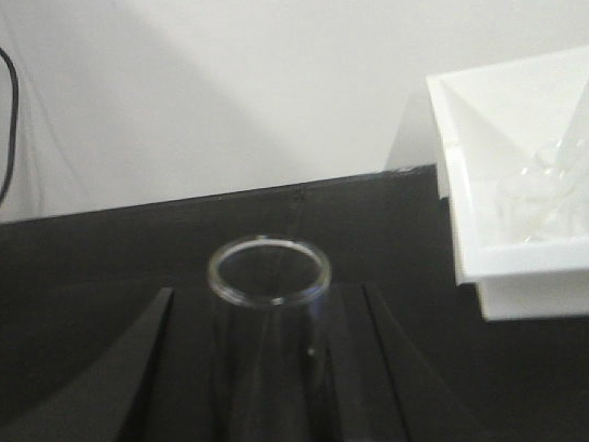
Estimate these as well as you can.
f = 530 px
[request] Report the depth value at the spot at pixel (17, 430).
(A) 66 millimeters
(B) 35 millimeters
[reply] (A)
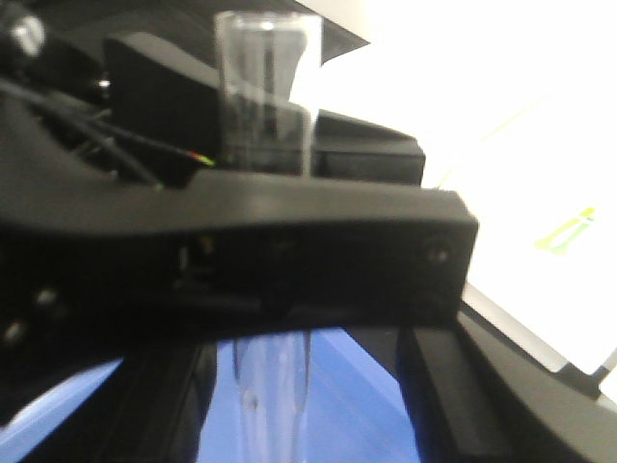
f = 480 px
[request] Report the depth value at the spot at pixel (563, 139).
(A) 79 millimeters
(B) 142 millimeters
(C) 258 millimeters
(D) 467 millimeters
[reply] (D)
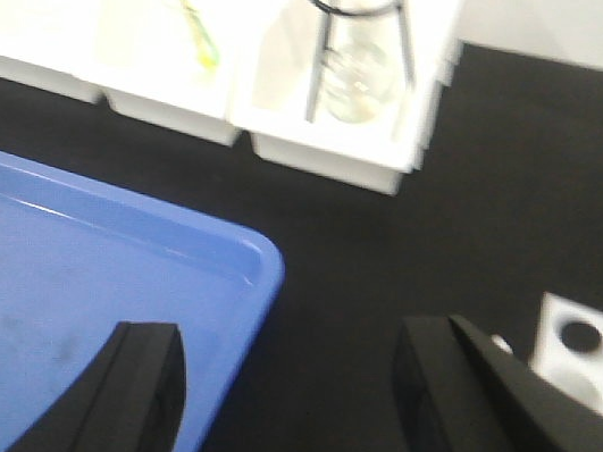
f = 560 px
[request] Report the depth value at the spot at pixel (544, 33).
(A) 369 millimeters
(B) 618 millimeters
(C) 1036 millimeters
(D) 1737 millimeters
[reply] (B)
